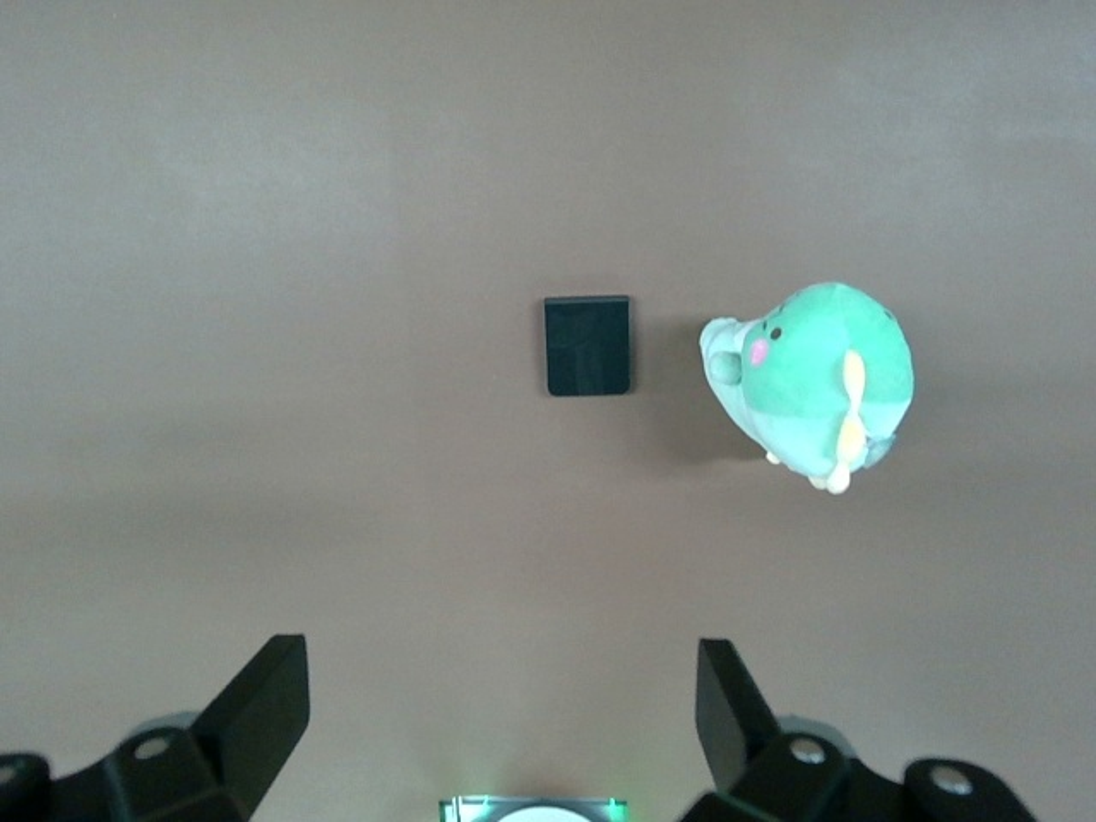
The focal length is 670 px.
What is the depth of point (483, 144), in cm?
53.9
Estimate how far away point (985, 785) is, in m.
0.094
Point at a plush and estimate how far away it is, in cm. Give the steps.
Location: (812, 377)
Endpoints: (767, 315), (886, 452)
Apparent size = √((886 - 767)² + (452 - 315)²) = 181 px
True size ≈ 11.2 cm
Depth = focal length · true size / apparent size = 670 · 11.2 / 181 = 41.5 cm
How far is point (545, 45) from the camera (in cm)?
51.8
